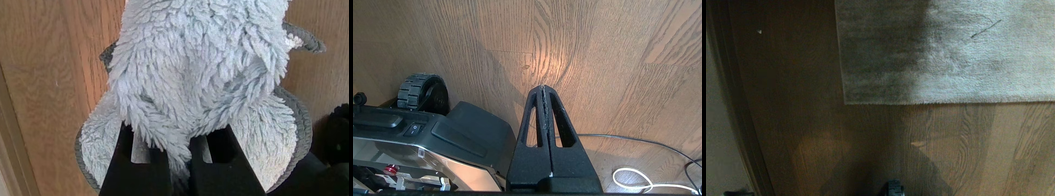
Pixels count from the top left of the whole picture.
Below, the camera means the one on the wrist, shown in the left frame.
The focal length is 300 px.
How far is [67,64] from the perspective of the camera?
18.69 inches

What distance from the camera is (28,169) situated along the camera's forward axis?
0.569m

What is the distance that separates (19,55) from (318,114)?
525 mm

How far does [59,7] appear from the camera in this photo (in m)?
0.426

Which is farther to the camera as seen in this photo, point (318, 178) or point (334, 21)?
point (334, 21)

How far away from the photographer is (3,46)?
445mm

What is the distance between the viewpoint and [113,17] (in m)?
0.445

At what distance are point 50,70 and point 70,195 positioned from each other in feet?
0.980

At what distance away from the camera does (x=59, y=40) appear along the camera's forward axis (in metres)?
0.452

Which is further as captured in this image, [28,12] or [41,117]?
[41,117]

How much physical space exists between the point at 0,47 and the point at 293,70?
1.556 feet

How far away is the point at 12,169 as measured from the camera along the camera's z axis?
509mm

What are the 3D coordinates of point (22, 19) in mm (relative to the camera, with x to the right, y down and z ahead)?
(-230, -117, 427)

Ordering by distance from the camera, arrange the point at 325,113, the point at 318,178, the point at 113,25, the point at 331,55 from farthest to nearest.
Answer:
1. the point at 325,113
2. the point at 331,55
3. the point at 113,25
4. the point at 318,178

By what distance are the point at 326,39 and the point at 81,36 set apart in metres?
0.383

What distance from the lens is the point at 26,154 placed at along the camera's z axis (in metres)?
0.554

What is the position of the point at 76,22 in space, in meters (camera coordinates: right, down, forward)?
(-0.149, -0.115, 0.441)
